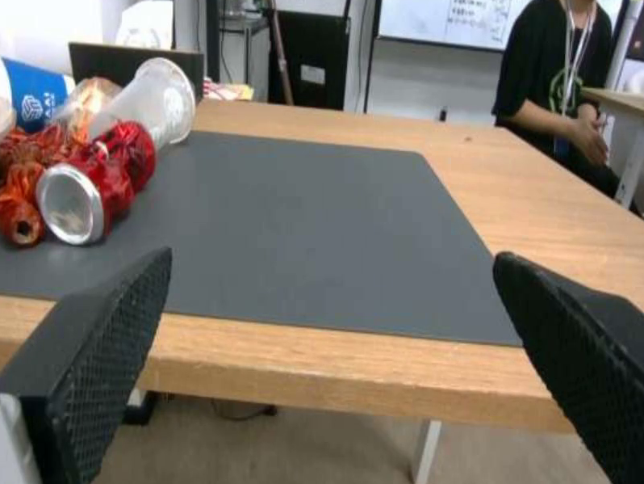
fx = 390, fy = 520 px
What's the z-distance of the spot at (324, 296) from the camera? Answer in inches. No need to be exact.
Depth: 11 inches.
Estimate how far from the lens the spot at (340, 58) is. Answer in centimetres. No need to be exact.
I'd estimate 268 centimetres.
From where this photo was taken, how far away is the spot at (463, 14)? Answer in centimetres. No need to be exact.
241 centimetres.
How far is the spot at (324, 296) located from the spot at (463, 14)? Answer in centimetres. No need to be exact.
About 252 centimetres, straight-line.
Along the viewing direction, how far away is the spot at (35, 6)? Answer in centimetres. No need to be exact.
Its depth is about 71 centimetres.
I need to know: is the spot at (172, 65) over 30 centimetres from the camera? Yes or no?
Yes
